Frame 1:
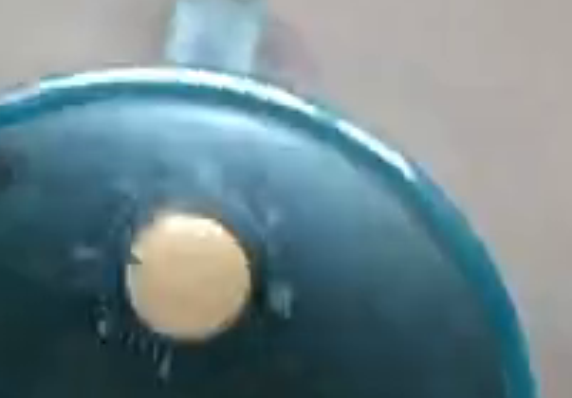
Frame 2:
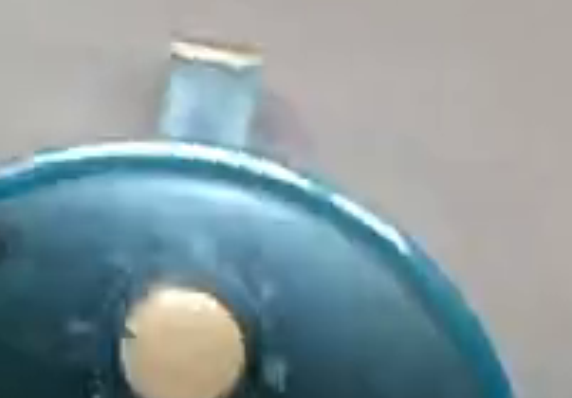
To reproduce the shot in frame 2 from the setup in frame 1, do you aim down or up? up
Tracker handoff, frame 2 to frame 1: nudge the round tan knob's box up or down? up
